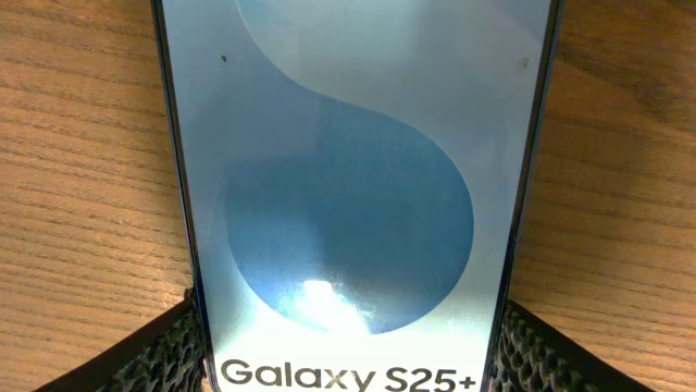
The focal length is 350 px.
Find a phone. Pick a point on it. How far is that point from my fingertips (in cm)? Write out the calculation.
Where the fingertips would meet: at (347, 321), depth ≈ 9.5 cm
Phone: at (356, 105), depth ≈ 6.8 cm
Forward = object depth - fingertip depth = 6.8 - 9.5 = -2.7 cm
Right of the fingertips ≈ 0.2 cm
Down from the fingertips ≈ -5.1 cm
Straight-line distance = sqrt(forward^2 + right^2 + down^2) = sqrt((-2.7)^2 + 0.2^2 + (-5.1)^2) = 5.8 cm
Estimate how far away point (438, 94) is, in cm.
6.8
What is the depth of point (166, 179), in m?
0.084
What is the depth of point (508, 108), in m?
0.068
